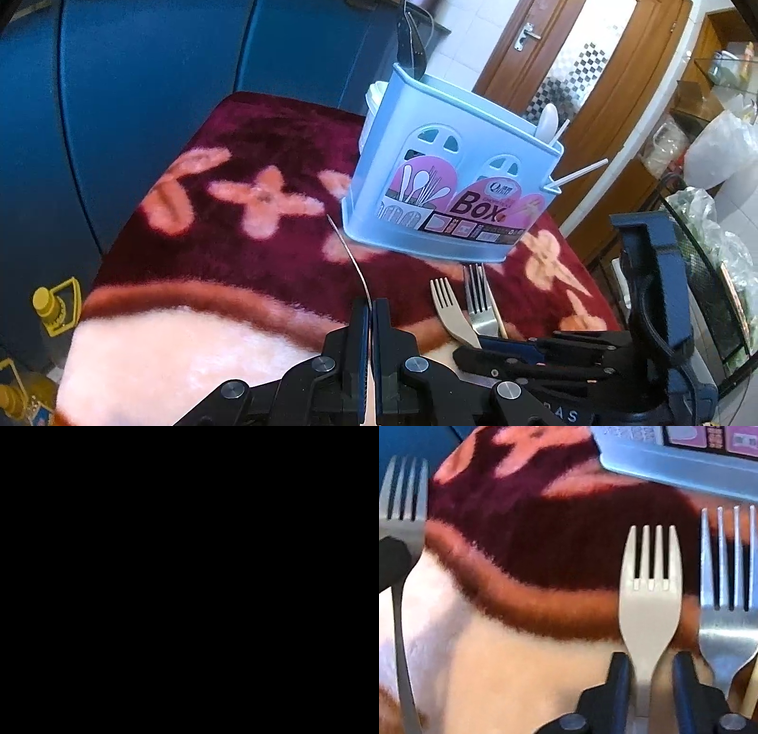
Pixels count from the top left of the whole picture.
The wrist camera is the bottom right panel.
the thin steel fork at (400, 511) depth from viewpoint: 0.121 m
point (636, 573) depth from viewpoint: 0.133 m
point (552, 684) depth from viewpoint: 0.131 m
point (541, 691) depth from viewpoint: 0.132 m
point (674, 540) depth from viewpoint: 0.130 m
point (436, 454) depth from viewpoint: 0.570 m
